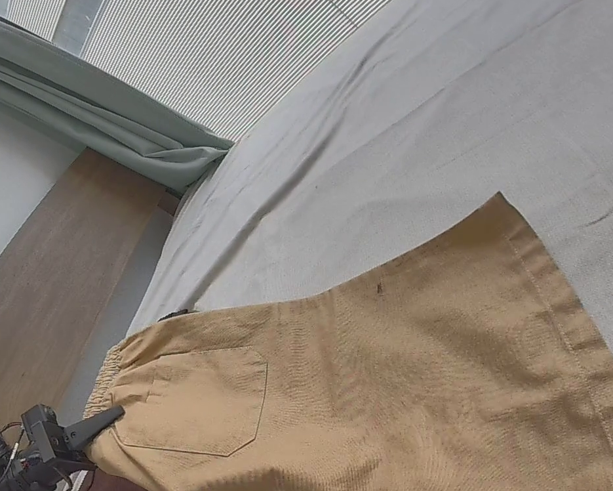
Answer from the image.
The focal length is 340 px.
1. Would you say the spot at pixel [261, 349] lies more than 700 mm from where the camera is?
no
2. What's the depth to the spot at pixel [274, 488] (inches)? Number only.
8.7
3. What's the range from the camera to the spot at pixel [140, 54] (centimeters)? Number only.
109.2
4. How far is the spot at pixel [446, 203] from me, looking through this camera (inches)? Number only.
13.8
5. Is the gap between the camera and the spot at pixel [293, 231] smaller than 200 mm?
no
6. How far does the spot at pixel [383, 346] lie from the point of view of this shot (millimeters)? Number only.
275
